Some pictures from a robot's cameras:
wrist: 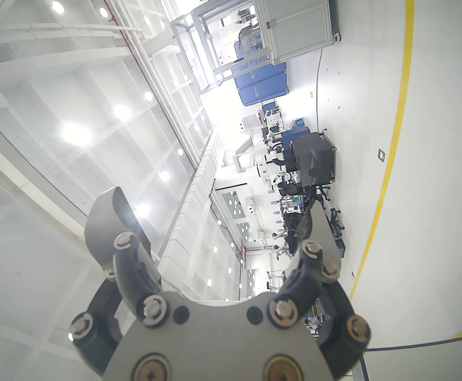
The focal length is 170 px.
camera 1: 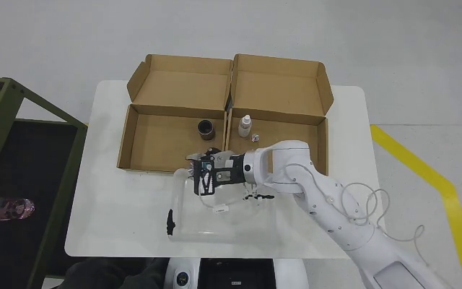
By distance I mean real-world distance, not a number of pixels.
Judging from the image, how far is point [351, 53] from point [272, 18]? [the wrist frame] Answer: The distance is about 3 ft.
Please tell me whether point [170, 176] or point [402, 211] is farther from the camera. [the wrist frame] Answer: Farther: point [170, 176]
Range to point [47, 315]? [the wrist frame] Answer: It's roughly 7 ft from the lens.
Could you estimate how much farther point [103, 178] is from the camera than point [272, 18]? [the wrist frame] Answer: Point [103, 178] sits 7 ft further back.
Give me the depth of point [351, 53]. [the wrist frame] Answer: 5 ft.
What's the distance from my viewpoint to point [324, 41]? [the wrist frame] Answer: The camera is 6 ft from point [324, 41].
